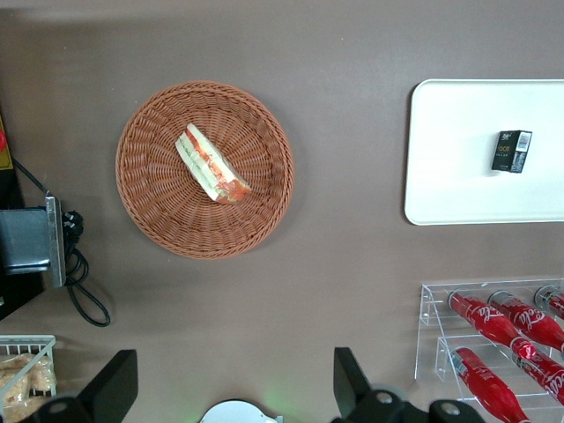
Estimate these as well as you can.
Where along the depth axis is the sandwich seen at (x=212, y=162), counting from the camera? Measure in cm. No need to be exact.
around 51 cm
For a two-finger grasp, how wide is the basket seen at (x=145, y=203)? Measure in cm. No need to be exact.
around 29 cm
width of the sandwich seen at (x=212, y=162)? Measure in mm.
around 54 mm
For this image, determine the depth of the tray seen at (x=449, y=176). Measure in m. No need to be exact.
around 0.65 m
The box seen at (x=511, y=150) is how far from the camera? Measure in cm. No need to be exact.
around 60 cm
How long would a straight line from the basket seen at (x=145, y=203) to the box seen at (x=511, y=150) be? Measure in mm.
around 649 mm
